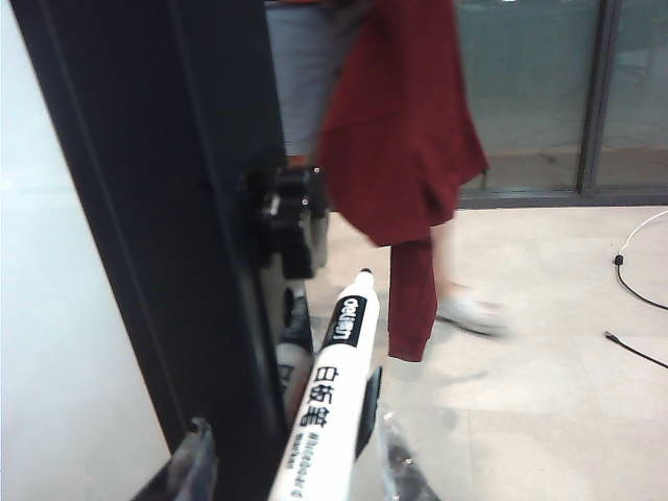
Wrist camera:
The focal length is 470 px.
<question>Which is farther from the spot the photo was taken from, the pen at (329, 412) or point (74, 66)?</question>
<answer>Probably the pen at (329, 412).</answer>
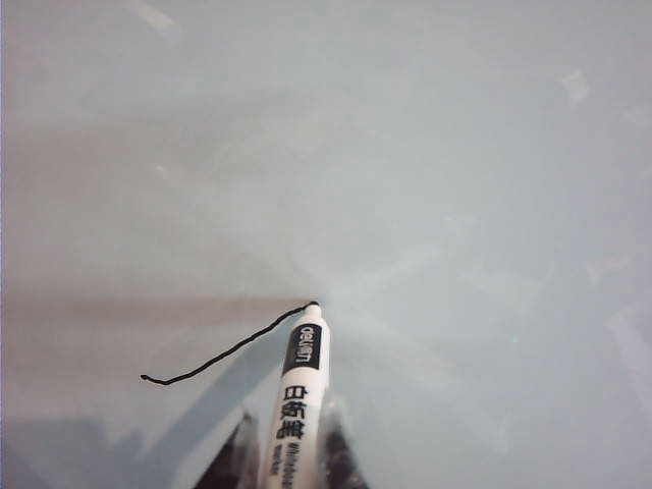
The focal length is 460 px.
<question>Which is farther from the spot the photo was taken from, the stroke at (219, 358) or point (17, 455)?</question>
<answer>Probably point (17, 455).</answer>
